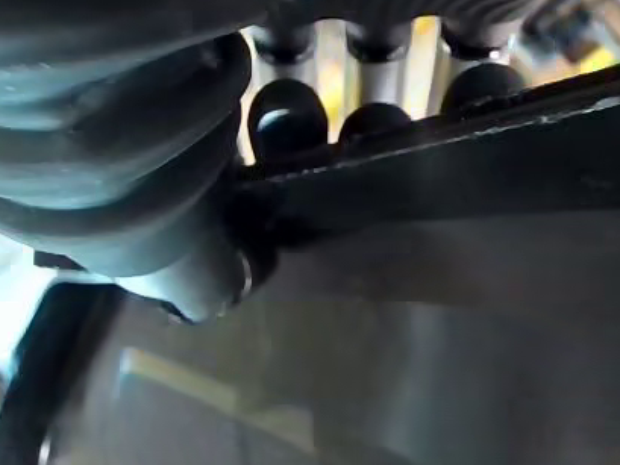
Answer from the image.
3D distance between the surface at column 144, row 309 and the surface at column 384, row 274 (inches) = 3.2
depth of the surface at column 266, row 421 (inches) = 4.0
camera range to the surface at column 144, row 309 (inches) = 5.4
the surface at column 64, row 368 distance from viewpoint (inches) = 6.3
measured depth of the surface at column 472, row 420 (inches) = 3.0
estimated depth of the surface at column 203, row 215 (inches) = 2.8
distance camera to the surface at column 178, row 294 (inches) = 3.1
